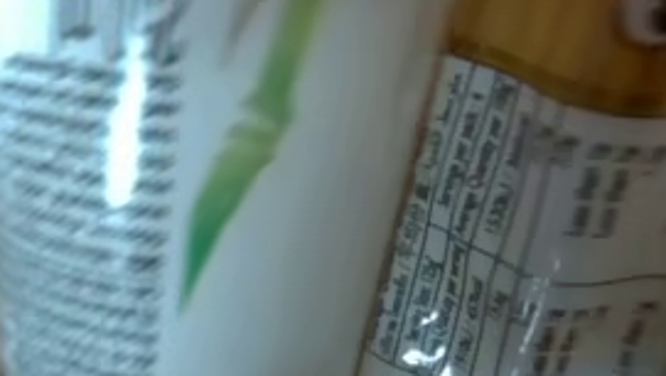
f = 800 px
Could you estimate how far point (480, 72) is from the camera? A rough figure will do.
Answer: The camera is 9 centimeters from point (480, 72).
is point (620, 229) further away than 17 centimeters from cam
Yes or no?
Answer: no
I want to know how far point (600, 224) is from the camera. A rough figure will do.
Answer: Its depth is about 9 centimeters.
